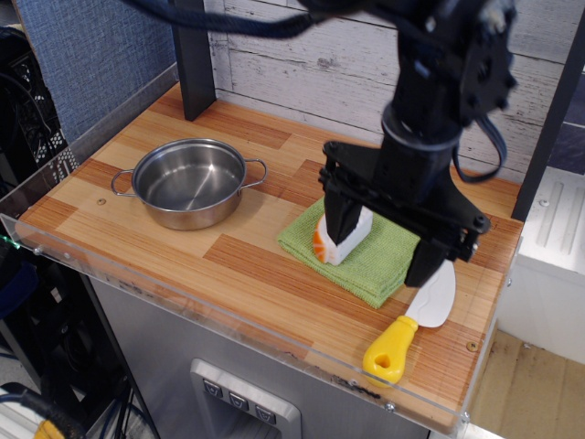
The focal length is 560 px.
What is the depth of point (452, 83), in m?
0.245
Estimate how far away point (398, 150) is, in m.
0.285
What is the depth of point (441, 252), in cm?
30.7
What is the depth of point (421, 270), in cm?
32.6
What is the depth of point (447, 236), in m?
0.306
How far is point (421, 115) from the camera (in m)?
0.262
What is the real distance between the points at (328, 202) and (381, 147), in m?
0.060
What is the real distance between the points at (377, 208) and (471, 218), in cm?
5.7
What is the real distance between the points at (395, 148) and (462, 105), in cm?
4.7
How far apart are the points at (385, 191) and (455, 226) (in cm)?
4.4
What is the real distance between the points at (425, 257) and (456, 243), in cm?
1.9
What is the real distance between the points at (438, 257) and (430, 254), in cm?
0.4
